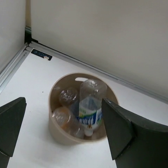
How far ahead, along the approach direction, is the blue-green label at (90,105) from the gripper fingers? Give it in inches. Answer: 4.6 inches.
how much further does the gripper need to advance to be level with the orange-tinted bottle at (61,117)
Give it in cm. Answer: 8.9 centimetres.
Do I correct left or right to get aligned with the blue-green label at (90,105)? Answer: Right.
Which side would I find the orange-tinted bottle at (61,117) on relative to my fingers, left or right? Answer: Left.
